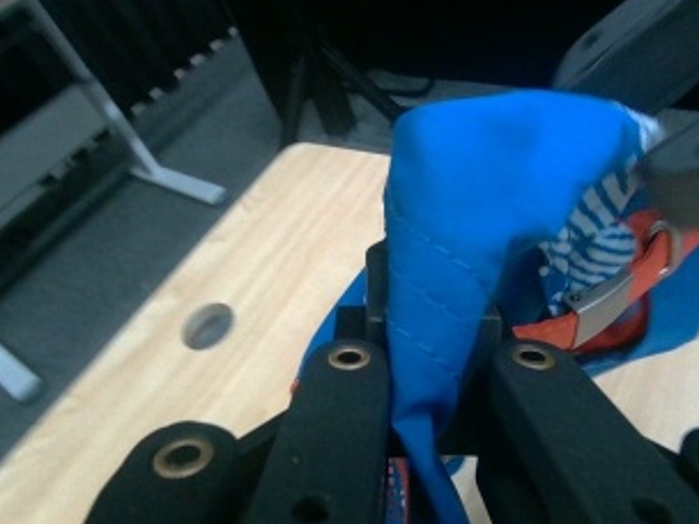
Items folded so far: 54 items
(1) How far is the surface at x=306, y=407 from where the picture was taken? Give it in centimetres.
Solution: around 6.4 cm
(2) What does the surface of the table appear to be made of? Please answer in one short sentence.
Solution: The surface of the table appears to be made of light-coloured wood.
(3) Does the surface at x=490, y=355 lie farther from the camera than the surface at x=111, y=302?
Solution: no
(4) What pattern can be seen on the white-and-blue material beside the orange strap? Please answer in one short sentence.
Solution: The material has a pattern of stripes.
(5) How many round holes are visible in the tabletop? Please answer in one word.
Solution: One
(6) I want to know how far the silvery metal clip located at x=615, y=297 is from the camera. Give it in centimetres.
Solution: around 10.9 cm
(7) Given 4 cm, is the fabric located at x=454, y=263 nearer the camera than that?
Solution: no
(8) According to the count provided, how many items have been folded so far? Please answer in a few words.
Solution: 54 items
